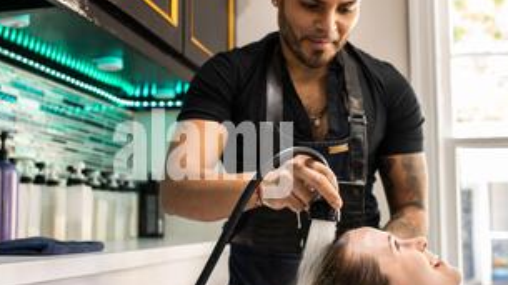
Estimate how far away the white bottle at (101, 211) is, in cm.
210.7
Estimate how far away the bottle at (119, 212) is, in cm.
226.8
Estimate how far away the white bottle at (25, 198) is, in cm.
169.2
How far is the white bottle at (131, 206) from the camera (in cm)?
241.2
